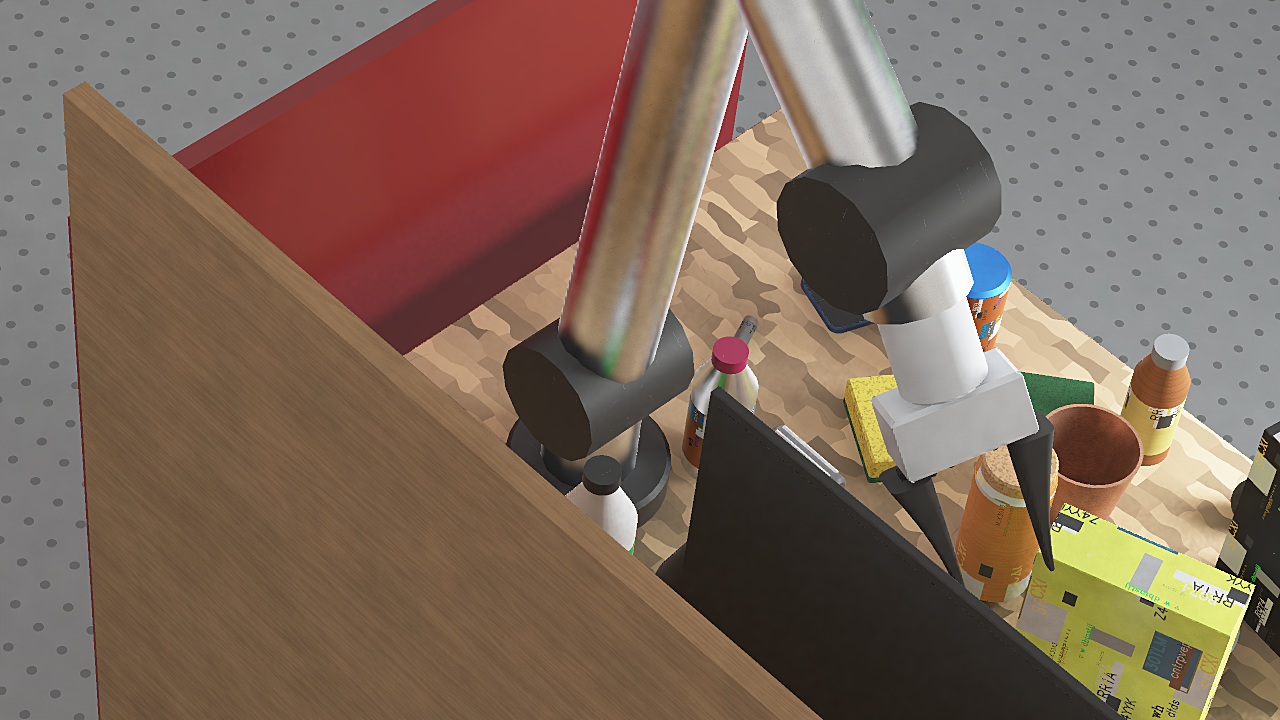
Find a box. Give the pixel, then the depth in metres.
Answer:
(1133,618), 2.550 metres

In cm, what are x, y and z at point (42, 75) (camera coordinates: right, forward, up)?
(-76.6, 426.9, 36.5)

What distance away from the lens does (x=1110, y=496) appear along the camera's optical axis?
9.109ft

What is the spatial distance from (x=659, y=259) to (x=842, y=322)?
45.0cm

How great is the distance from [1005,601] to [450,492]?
719mm

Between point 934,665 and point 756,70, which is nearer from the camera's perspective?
point 934,665

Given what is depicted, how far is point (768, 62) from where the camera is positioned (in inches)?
88.88

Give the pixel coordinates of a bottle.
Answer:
[1158,396]

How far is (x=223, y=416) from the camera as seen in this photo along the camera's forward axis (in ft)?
7.915

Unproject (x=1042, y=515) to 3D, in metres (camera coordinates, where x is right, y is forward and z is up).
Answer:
(0.290, 2.399, -0.112)

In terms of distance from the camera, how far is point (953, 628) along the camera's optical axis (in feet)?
7.088

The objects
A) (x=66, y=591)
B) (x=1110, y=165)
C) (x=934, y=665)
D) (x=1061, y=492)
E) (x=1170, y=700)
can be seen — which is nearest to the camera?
(x=934, y=665)

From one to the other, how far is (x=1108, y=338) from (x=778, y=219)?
1.892 metres

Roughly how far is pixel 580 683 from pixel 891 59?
7.636ft

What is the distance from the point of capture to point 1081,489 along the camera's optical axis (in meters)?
2.761

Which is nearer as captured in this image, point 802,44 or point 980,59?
point 802,44

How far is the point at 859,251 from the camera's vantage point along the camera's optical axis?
2253 millimetres

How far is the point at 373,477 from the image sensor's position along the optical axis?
89.92 inches

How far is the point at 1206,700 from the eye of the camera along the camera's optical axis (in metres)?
2.576
